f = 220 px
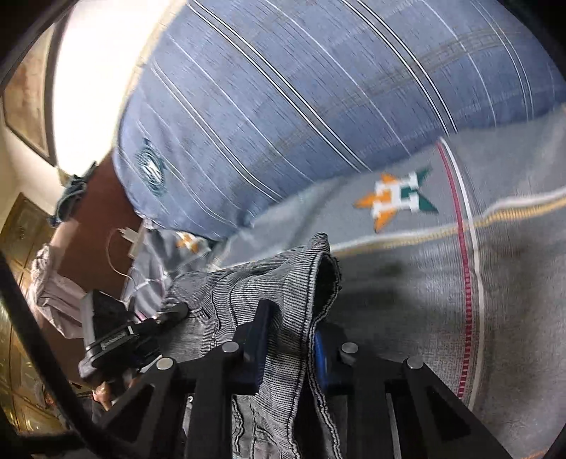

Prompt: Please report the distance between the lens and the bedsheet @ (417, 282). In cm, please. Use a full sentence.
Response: In this image, the depth of the bedsheet @ (417, 282) is roughly 13.8 cm.

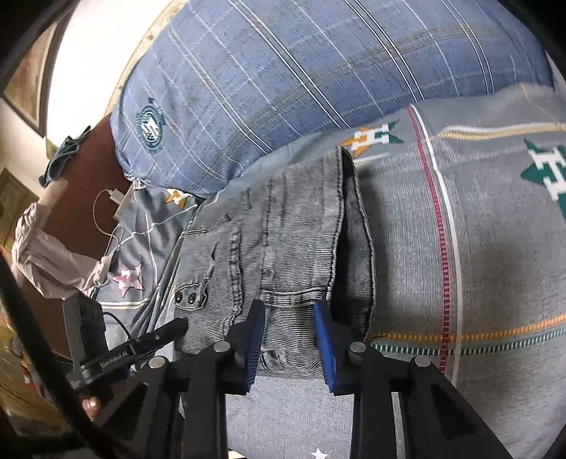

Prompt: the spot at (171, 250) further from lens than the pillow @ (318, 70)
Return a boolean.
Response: true

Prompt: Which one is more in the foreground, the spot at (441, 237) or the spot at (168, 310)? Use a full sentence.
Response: Of the spot at (441, 237) and the spot at (168, 310), the lower depth value goes to the spot at (441, 237).

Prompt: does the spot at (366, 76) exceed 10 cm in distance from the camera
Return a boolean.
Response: true

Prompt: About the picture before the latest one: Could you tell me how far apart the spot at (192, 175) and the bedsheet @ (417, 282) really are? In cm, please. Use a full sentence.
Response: The spot at (192, 175) and the bedsheet @ (417, 282) are 44.1 cm apart.

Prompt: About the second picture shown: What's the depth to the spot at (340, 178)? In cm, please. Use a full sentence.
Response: Relative to the camera, the spot at (340, 178) sits at a depth of 16.6 cm.

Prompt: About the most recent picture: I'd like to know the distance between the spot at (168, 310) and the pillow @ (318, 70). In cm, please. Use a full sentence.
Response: The spot at (168, 310) and the pillow @ (318, 70) are 50.0 cm apart.

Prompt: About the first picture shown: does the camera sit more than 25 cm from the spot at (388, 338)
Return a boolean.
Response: false

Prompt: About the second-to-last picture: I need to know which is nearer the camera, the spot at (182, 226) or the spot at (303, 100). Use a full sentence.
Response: For the spot at (182, 226) versus the spot at (303, 100), closer to the camera is the spot at (303, 100).

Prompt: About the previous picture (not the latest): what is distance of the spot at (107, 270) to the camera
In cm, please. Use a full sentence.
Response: The spot at (107, 270) has a depth from the camera of 54.5 cm.

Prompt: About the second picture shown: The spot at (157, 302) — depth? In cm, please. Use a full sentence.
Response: Relative to the camera, the spot at (157, 302) sits at a depth of 40.2 cm.

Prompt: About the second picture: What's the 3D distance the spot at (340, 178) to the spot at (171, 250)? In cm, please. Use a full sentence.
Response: From the spot at (340, 178) to the spot at (171, 250) it is 44.5 cm.

